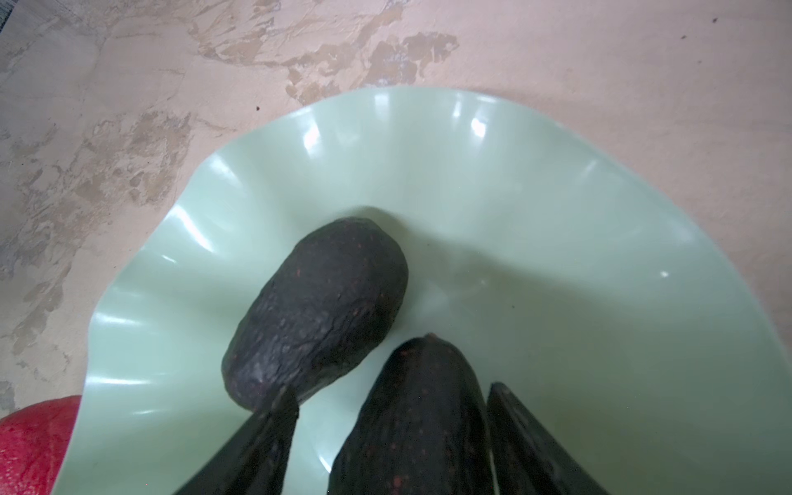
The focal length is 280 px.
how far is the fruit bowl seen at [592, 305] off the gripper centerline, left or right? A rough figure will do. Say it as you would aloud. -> Right: seventy millimetres
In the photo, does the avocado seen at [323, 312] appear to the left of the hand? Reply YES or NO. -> YES
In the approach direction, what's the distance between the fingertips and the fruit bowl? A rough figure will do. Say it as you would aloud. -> Fifteen millimetres
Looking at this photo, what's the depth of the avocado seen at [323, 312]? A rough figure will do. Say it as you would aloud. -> One hundred one millimetres
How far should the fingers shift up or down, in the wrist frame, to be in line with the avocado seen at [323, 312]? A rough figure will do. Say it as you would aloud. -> Up: twenty-one millimetres
